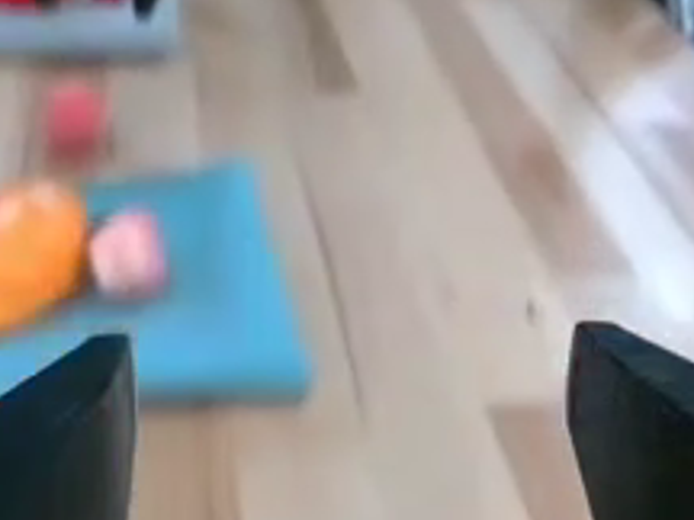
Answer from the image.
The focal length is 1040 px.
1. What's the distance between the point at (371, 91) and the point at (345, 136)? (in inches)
I'd say 2.1 in.
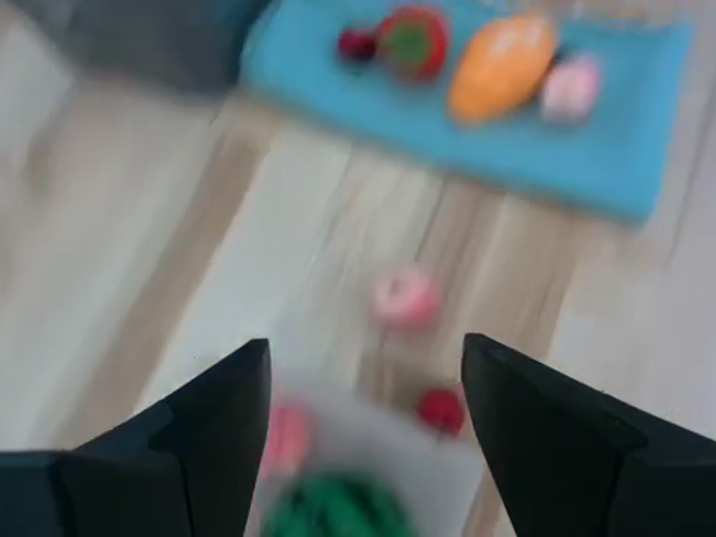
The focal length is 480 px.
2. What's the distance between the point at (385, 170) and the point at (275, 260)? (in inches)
I'd say 3.1 in.
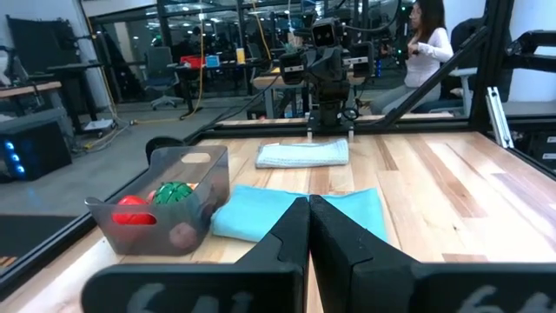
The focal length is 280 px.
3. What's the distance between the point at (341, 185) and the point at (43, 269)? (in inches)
I'd say 17.6 in.
